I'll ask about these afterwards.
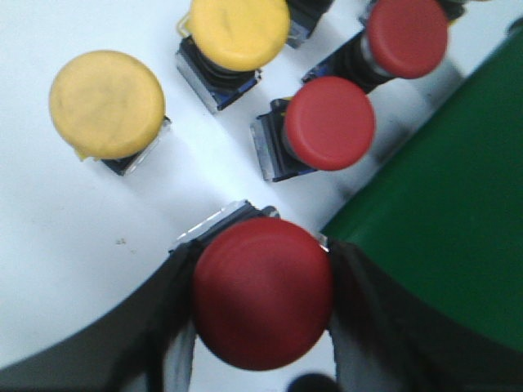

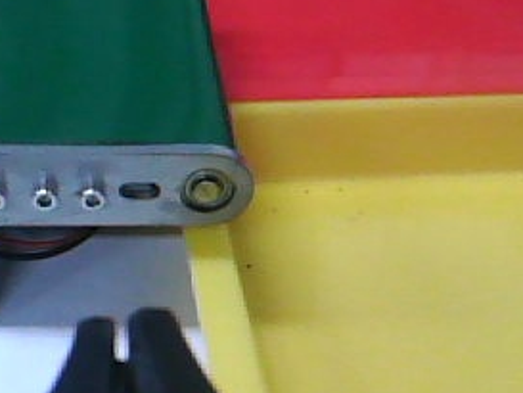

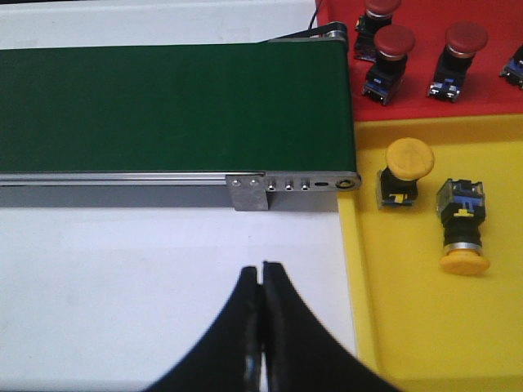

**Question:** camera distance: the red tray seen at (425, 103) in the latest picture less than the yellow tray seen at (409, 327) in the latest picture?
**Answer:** nope

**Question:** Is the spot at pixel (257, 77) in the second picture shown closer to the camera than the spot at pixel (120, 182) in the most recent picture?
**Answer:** nope

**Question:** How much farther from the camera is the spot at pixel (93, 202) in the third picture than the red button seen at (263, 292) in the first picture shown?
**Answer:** 31.5 cm

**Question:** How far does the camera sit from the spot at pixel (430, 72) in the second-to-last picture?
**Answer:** 44.1 cm

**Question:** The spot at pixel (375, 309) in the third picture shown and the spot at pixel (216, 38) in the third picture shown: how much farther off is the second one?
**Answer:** 17.4 cm

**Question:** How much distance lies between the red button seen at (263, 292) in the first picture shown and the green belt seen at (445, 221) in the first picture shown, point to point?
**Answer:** 11.4 cm

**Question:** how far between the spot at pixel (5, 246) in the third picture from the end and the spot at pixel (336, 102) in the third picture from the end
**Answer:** 17.3 cm

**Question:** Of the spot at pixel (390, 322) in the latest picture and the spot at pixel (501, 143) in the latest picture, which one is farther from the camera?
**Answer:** the spot at pixel (501, 143) in the latest picture

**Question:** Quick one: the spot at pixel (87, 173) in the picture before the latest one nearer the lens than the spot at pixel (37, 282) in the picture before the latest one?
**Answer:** yep

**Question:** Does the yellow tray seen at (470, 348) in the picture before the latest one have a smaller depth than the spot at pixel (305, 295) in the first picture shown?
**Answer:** nope

